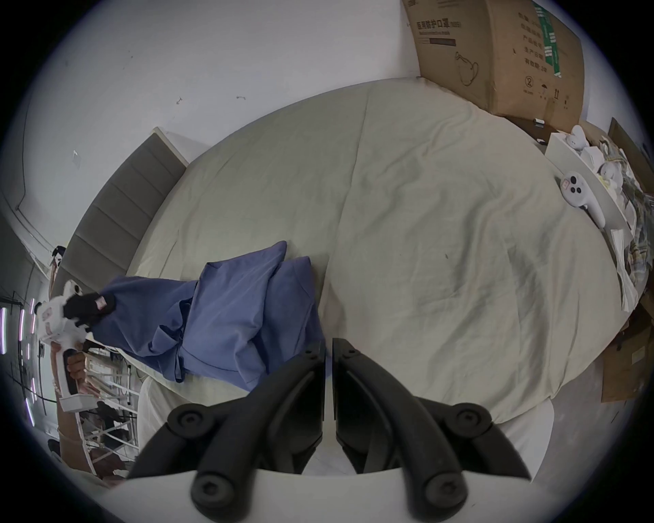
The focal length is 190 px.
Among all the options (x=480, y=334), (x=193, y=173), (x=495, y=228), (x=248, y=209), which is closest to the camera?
(x=480, y=334)

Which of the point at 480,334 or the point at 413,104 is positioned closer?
the point at 480,334

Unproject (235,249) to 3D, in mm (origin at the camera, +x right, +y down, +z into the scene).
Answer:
(-157, -22, 308)

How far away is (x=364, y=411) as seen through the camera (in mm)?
60

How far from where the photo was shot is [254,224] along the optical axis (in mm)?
323

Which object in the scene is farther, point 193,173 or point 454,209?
point 193,173

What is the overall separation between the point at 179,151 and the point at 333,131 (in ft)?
3.922

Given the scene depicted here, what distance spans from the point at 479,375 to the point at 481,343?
31 mm

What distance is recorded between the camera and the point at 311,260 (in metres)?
0.244

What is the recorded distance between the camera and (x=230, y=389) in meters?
0.193

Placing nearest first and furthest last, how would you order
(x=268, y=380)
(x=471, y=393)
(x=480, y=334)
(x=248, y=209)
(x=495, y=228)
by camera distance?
(x=268, y=380) → (x=471, y=393) → (x=480, y=334) → (x=495, y=228) → (x=248, y=209)

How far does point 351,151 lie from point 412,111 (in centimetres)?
25.1

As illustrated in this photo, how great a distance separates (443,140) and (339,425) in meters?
0.443

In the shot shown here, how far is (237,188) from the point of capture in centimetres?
42.2

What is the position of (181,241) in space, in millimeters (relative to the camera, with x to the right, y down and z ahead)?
(-381, -54, 412)

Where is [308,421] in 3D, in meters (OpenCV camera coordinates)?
(-0.008, 0.071, 0.067)

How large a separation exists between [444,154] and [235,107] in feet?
3.537

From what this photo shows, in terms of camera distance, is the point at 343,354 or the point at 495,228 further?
the point at 495,228

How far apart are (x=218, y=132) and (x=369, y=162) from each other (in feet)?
3.600

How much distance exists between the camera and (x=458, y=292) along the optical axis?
0.167 metres

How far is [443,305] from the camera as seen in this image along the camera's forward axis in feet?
0.548

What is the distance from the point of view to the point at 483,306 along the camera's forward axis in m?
0.150

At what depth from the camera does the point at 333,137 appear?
0.395m
